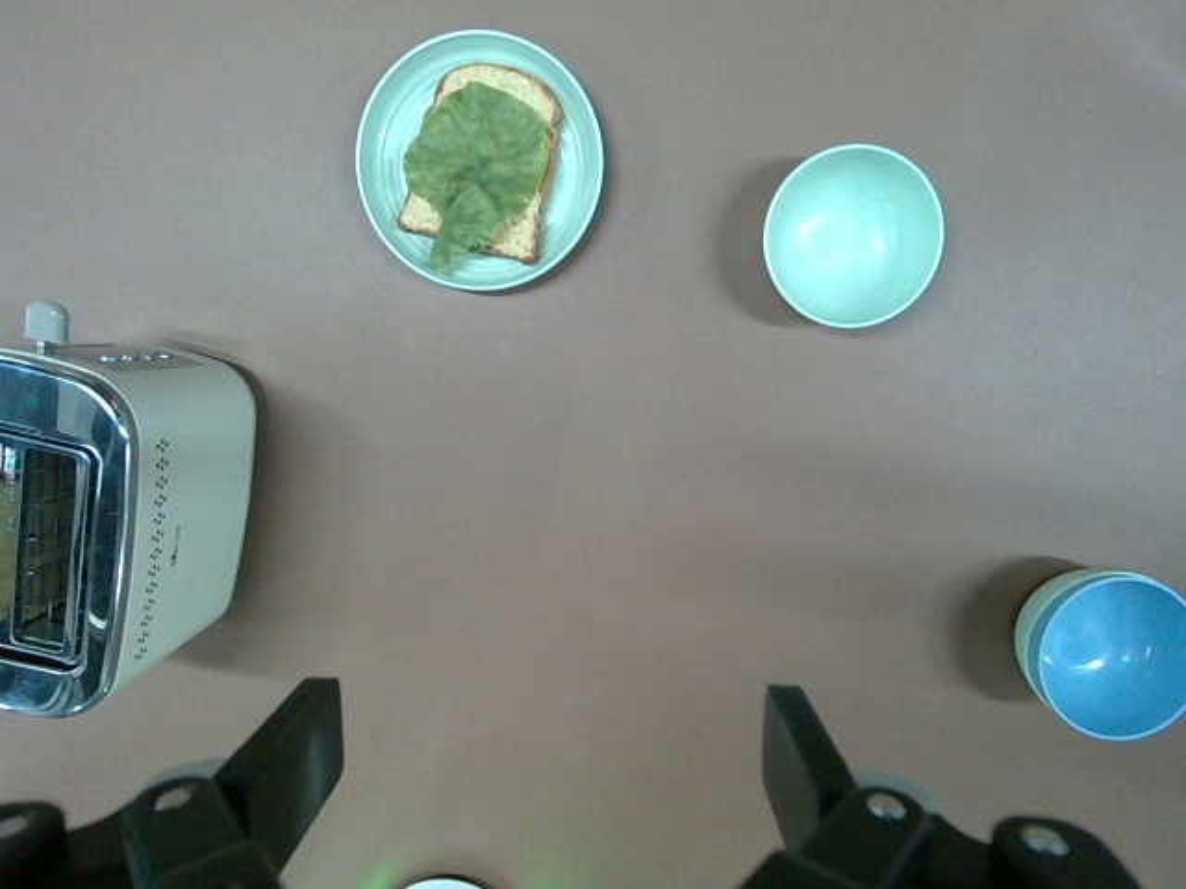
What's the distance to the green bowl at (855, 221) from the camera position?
57.7 cm
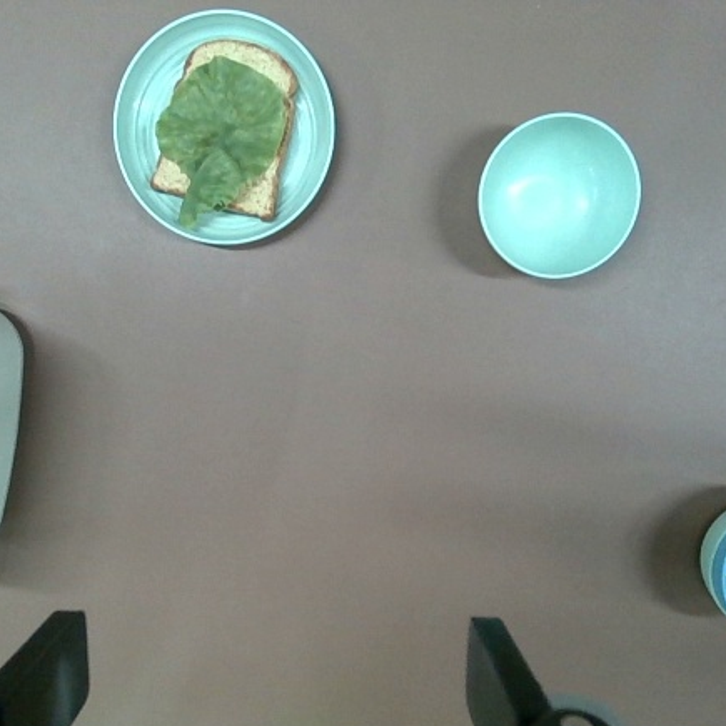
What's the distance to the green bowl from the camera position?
57.8 cm
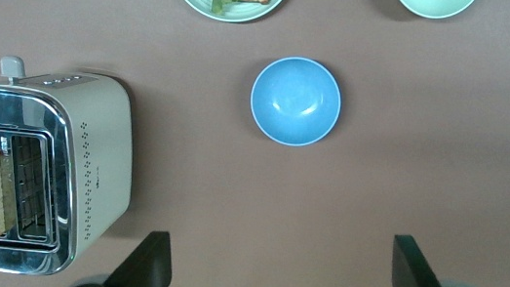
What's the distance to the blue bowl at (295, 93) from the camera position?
60.8 cm
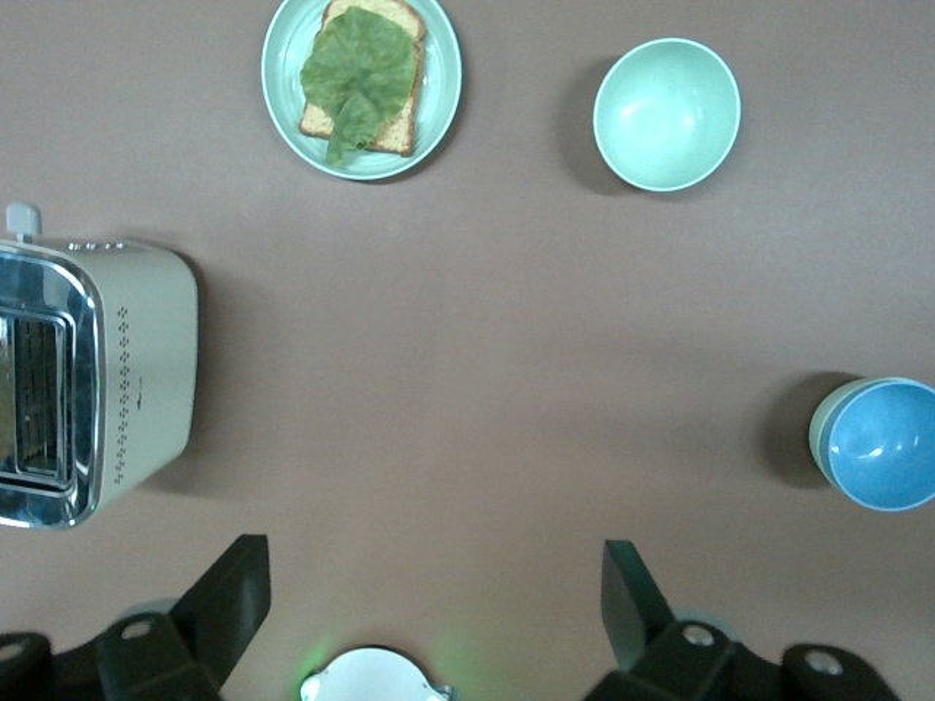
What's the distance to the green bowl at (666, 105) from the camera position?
56.0 cm
